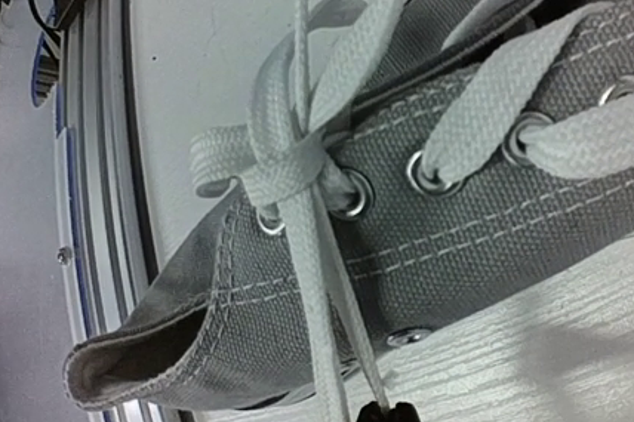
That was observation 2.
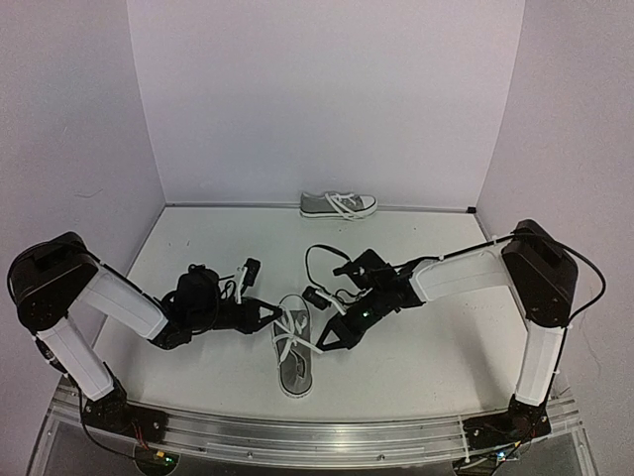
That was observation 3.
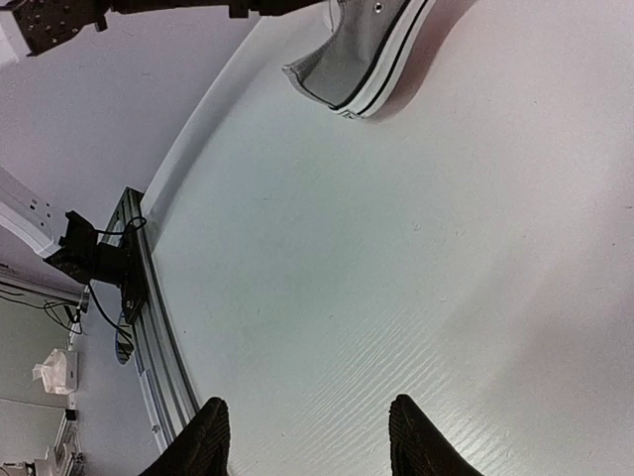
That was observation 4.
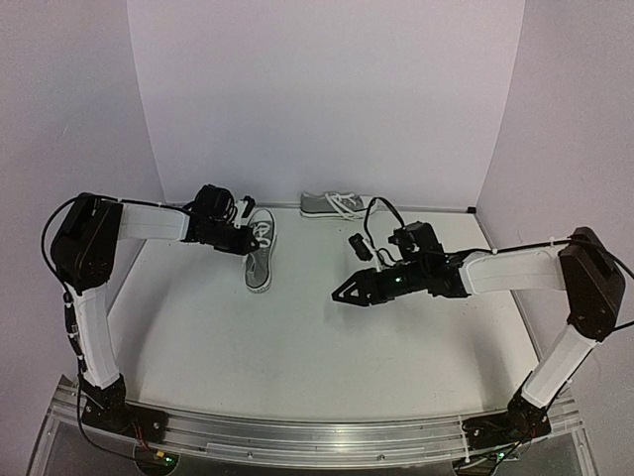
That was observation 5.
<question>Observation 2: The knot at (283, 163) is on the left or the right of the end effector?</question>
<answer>left</answer>
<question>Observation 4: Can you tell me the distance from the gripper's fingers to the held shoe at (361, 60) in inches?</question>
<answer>9.2</answer>
